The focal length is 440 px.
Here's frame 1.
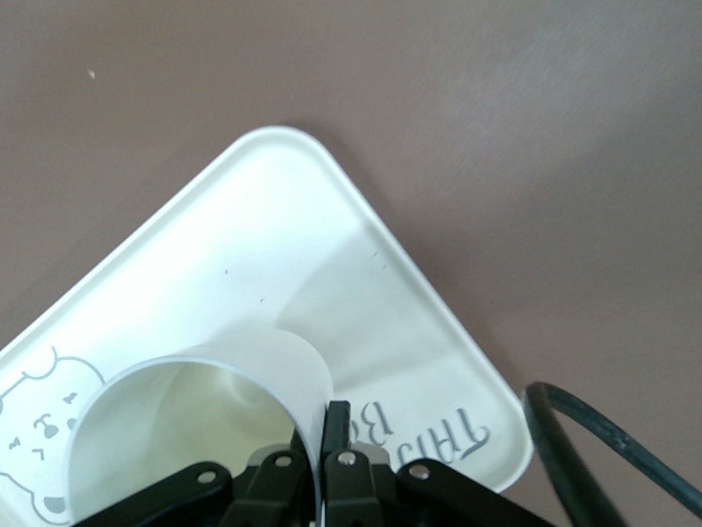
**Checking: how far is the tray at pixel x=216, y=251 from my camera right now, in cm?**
Around 23.1 cm.

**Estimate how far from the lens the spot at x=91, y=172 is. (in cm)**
Around 23.7 cm.

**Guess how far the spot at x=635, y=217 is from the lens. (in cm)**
Around 20.7 cm.

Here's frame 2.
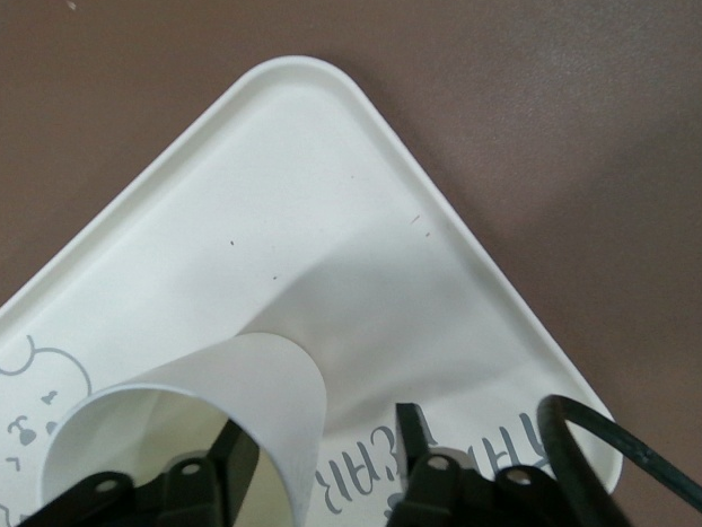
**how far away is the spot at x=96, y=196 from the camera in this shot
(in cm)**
Around 20.1 cm.

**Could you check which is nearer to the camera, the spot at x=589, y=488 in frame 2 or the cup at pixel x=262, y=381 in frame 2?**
The spot at x=589, y=488 in frame 2.

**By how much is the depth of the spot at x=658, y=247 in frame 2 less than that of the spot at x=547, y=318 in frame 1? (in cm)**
5.2 cm.

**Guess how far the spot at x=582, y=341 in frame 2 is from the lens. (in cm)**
Around 17.6 cm.

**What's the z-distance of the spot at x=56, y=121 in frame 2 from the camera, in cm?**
Around 19.9 cm.

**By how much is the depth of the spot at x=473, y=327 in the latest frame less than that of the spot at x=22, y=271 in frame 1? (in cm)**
7.2 cm.

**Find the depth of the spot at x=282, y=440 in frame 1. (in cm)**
Around 21.1 cm.

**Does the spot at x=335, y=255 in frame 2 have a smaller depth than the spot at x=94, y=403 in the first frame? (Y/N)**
N.

